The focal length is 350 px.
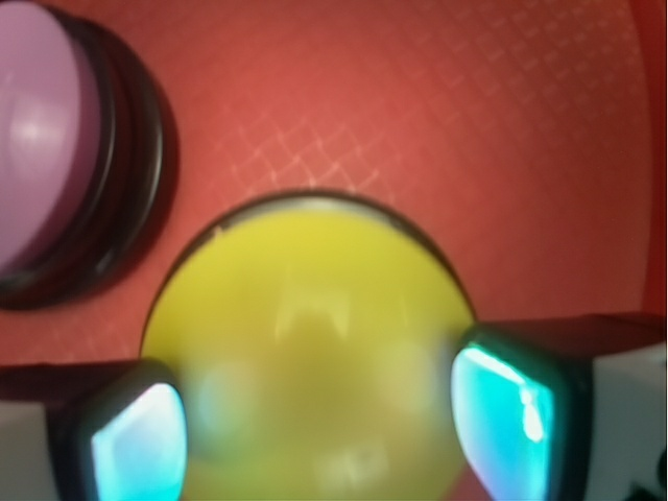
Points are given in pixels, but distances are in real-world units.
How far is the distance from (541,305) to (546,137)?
2.06 inches

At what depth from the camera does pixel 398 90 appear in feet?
0.338

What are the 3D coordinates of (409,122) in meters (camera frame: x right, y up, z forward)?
(0.028, 0.040, 0.103)

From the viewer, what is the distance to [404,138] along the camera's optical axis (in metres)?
0.103

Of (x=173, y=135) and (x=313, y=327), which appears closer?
(x=313, y=327)

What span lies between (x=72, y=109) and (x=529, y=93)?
12.5cm

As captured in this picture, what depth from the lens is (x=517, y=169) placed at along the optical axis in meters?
0.102

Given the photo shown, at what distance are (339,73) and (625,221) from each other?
0.102m

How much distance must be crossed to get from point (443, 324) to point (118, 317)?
0.091 meters

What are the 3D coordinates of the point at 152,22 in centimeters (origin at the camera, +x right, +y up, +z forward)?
(-5.2, 7.4, 10.3)

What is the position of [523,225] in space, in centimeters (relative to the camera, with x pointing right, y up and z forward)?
(6.2, 0.9, 10.2)

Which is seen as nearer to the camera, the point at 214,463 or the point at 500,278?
the point at 214,463

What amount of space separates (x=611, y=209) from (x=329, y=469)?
0.113 m

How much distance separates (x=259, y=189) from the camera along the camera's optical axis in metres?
0.102

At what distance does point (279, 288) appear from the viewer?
6.5 centimetres

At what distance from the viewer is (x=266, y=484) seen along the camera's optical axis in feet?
0.209

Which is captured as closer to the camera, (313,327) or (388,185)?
(313,327)

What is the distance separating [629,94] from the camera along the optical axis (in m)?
0.104

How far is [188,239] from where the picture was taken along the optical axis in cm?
10.1

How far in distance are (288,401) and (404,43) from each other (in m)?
0.106

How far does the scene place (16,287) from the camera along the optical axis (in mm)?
78
